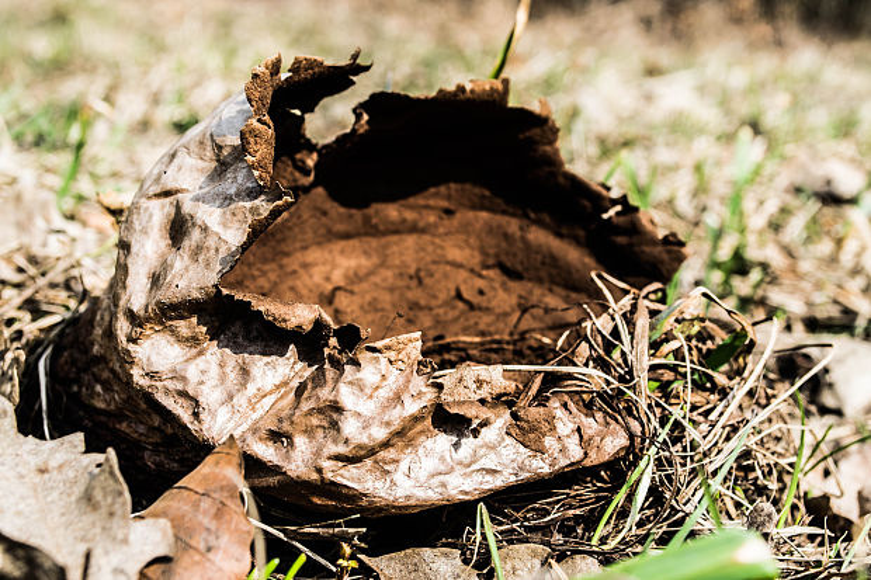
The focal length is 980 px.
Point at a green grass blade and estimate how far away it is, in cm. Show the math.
Location: (795, 466)
Edges: (780, 528), (801, 396)
Span in the image = √((801 - 780)² + (528 - 396)²) = 134 px
Physical span ≈ 2.8 cm
Distance from the camera = focal length · physical span / span in the image = 980 · 2.8 / 134 = 20.5 cm
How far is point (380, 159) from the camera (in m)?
0.248
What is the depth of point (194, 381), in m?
0.181
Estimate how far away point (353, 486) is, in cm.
17.5
